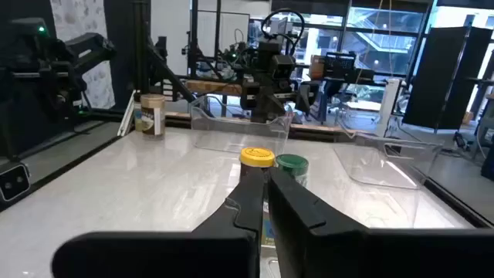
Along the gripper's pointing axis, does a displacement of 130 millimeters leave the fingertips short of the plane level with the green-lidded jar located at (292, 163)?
yes
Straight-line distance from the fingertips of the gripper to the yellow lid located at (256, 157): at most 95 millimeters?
no
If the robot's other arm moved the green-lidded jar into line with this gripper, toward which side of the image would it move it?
left
